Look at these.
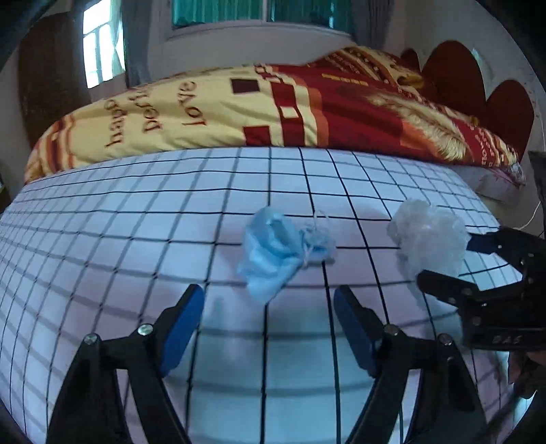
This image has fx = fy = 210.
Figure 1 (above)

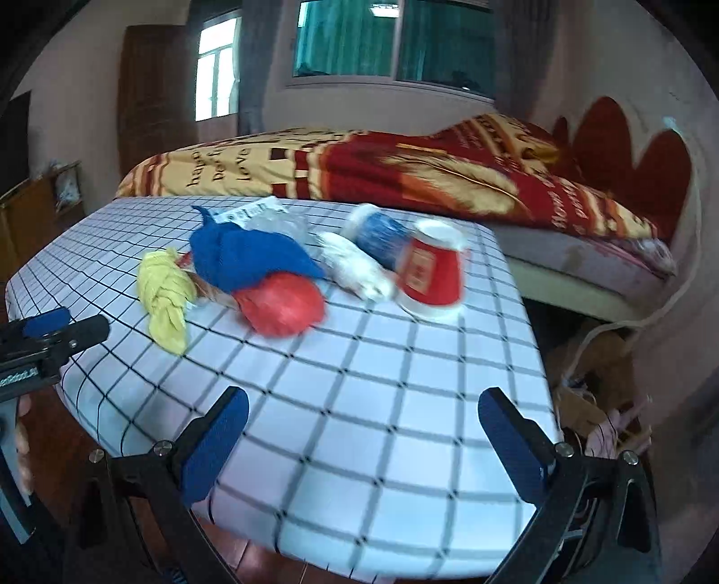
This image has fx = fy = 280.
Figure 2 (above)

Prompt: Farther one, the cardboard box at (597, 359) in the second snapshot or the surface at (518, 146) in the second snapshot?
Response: the surface at (518, 146) in the second snapshot

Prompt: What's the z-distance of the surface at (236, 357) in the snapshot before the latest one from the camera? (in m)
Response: 0.114 meters

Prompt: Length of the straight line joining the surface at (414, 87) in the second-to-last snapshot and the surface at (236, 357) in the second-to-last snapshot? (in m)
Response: 1.402 meters

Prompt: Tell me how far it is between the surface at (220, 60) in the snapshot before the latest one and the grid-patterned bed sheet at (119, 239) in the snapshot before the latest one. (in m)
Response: 1.754 meters

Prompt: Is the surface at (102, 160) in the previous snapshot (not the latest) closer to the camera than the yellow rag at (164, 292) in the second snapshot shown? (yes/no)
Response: no

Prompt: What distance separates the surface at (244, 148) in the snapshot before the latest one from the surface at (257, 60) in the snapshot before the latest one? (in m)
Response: 1.555 meters

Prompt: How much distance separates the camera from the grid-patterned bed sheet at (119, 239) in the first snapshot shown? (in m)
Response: 0.177 meters

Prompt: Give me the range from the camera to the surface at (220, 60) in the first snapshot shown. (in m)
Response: 1.225 meters

